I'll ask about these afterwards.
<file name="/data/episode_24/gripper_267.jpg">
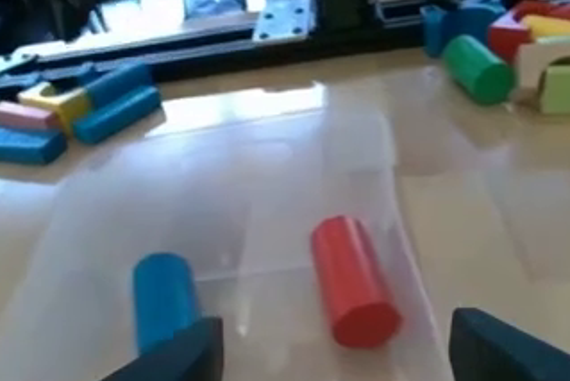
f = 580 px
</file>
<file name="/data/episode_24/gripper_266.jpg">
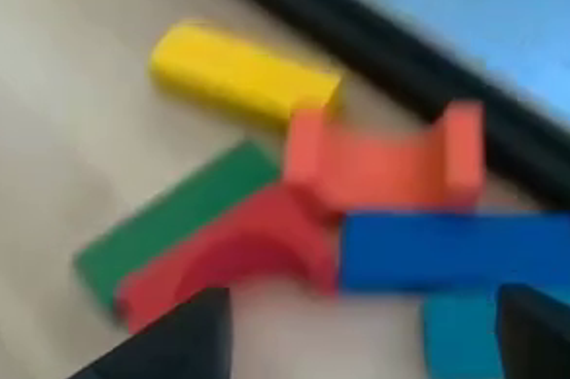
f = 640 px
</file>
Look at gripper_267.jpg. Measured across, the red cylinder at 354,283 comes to 27 mm.
